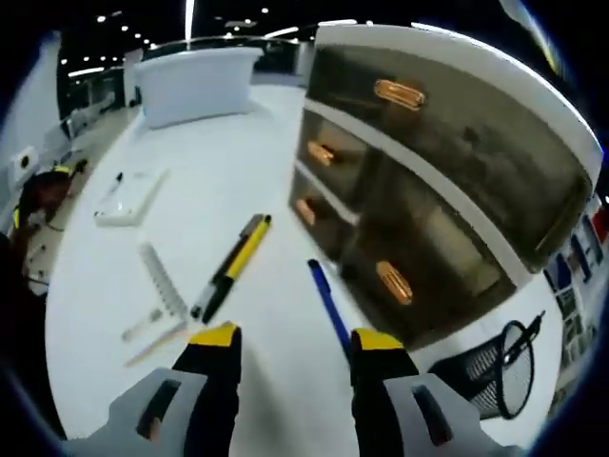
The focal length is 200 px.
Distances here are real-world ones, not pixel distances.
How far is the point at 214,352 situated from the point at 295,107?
88.2 centimetres

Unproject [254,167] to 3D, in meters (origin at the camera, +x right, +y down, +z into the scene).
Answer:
(-0.080, -0.122, 0.334)

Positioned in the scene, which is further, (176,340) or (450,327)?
(176,340)

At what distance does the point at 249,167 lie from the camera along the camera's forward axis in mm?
332

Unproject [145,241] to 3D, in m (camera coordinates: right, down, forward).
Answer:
(-0.193, 0.006, 0.198)

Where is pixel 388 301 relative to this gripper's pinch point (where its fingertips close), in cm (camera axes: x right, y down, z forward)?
(6.1, -0.2, 1.9)

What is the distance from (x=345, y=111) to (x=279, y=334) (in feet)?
0.626

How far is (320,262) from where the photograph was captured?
21.7cm

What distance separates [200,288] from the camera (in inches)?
6.80

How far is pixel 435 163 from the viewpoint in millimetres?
86

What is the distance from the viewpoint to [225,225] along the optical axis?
9.25 inches

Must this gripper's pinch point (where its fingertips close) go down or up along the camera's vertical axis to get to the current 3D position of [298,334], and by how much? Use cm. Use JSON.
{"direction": "down", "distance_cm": 3.1}

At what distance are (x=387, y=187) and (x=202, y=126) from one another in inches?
22.31

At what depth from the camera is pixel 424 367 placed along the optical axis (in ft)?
0.478

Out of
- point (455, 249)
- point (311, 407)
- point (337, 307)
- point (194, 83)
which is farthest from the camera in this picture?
point (194, 83)

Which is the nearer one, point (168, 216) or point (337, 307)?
point (337, 307)

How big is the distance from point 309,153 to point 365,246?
0.348 feet

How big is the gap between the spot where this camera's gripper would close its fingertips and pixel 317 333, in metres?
0.050

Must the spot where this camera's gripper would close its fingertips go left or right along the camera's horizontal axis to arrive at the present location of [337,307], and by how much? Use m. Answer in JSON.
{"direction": "right", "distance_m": 0.025}

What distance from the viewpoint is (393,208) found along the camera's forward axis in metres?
0.124

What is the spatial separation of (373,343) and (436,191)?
8.8 cm

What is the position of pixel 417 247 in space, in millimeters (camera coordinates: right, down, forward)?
(75, 7, 113)

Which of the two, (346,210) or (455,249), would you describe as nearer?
(455,249)

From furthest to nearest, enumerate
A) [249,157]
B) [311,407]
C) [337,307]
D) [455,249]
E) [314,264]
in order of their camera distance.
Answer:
[249,157] → [314,264] → [337,307] → [311,407] → [455,249]

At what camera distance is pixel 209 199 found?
262mm

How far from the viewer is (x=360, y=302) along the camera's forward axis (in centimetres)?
18.0

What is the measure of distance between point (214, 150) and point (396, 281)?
0.401 metres
